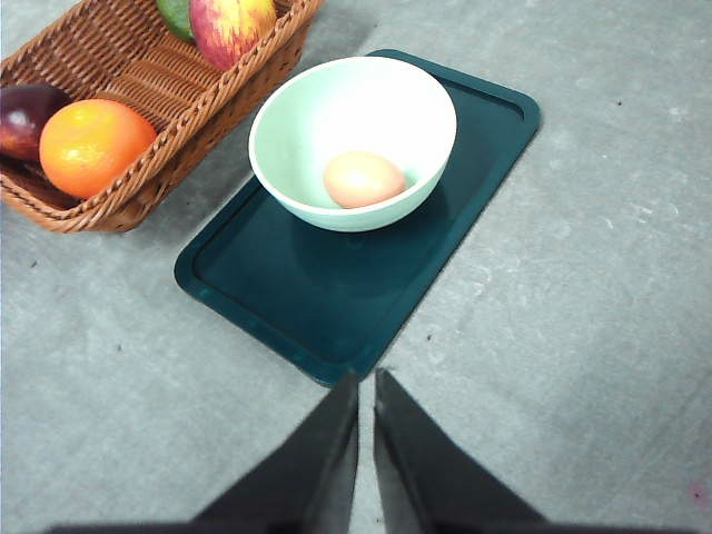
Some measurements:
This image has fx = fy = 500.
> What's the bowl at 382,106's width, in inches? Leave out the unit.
5.1
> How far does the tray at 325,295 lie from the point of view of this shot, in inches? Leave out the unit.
13.2
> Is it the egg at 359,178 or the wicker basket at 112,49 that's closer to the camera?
egg
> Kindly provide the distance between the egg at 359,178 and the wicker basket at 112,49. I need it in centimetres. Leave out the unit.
28.1
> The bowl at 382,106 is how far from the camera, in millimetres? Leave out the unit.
364
